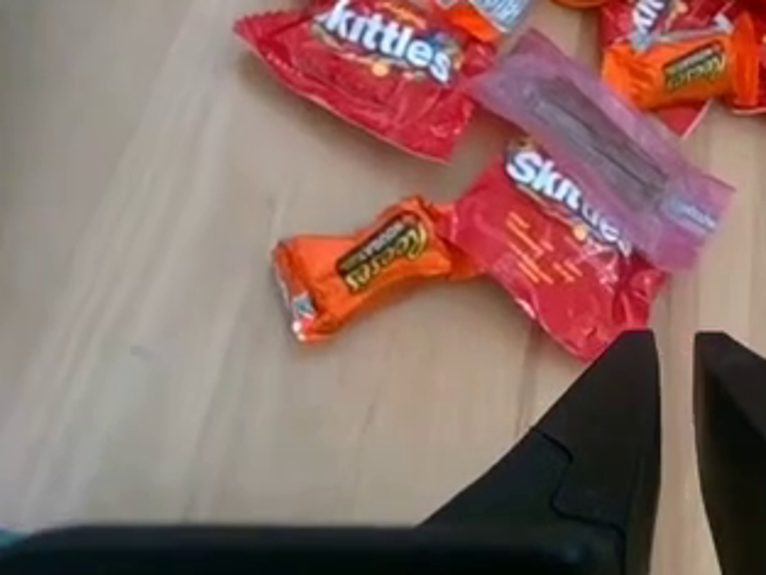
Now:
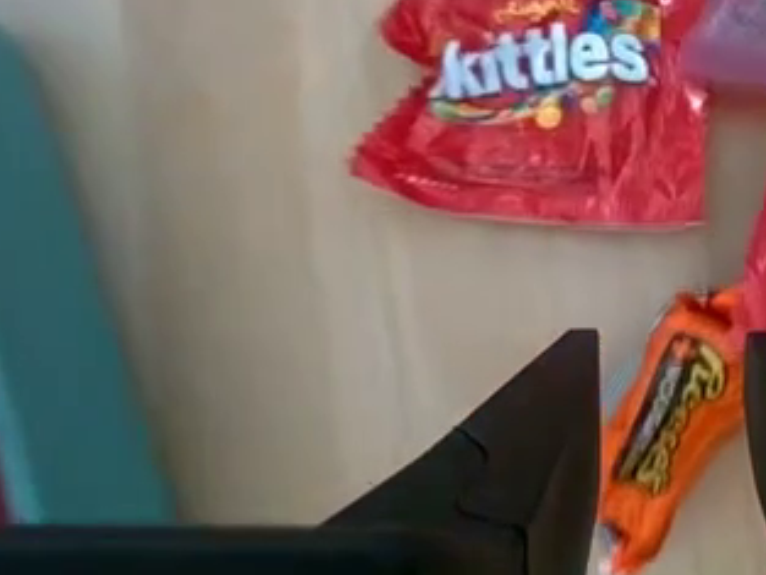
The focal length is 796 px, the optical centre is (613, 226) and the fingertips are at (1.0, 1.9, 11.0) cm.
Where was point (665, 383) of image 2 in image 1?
[389, 230]
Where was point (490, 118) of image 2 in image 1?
[341, 52]
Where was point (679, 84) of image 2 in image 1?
[461, 94]
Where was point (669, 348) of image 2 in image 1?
[399, 215]
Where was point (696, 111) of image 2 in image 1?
[465, 111]
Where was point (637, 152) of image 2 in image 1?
[423, 113]
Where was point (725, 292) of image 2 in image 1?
[441, 205]
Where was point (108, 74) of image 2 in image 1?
out of view
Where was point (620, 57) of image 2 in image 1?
[437, 63]
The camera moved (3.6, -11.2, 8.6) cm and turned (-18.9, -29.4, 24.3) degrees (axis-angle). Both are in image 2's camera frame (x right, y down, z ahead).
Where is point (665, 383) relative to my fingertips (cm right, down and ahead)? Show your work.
Same point in image 1: (389, 230)
Lens distortion: small
Without the rotation = (389, 230) rotated by (18.9, 29.4, -24.3) degrees = (761, -31)
Disparity in y = -31 - 383 = -414 px
Pixels from centre = -31 - 226 = -257 px
Depth = (focal length · move down - pixels from centre · move ahead) / disparity = (796 · (-11.2) - (-257) · 8.6) / (-414) = (-8915.2 - (-2210.2)) / (-414) = -6705 / (-414) = 16.2 cm
Right of the camera = (x - centre x) · depth / focal length = (665 - 613) · 16.2 / 796 = 1.1 cm
Down from the camera = (y - centre y) · depth / focal length = (383 - 226) · 16.2 / 796 = 3.2 cm
Offset = (right, down, depth) - fingertips = (1.1, 3.2, 16.2) - (1.0, 1.9, 11.0) = (0.1, 1.3, 5.2) cm
Would closing now pinch that exact spot? no
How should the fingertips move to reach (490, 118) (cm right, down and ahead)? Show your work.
Same point in image 1: (341, 52)
Lens distortion: small
Without the rotation = (341, 52) rotated by (18.9, 29.4, -24.3) degrees = (637, -178)
Disparity in y = -178 - 118 = -296 px
Pixels from centre = -178 - 226 = -404 px
Depth = (focal length · move down - pixels from centre · move ahead) / disparity = (796 · (-11.2) - (-404) · 8.6) / (-296) = (-8915.2 - (-3474.4)) / (-296) = -5440.8 / (-296) = 18.4 cm
Right of the camera = (x - centre x) · depth / focal length = (490 - 613) · 18.4 / 796 = -2.8 cm
Down from the camera = (y - centre y) · depth / focal length = (118 - 226) · 18.4 / 796 = -2.5 cm
Offset = (right, down, depth) - fingertips = (-2.8, -2.5, 18.4) - (1.0, 1.9, 11.0) = (-3.8, -4.4, 7.4) cm
Would closing now pinch that exact spot? no
